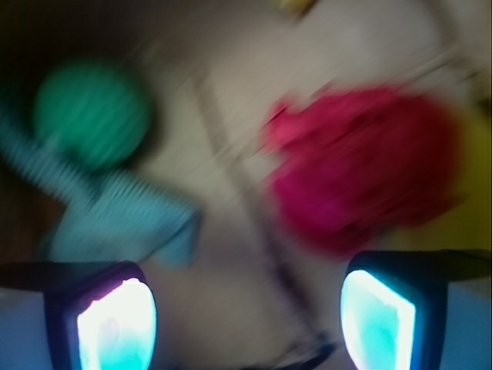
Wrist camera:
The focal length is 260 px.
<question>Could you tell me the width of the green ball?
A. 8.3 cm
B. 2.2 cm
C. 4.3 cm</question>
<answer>C</answer>
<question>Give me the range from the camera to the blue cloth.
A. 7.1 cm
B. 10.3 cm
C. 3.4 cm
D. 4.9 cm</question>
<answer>B</answer>
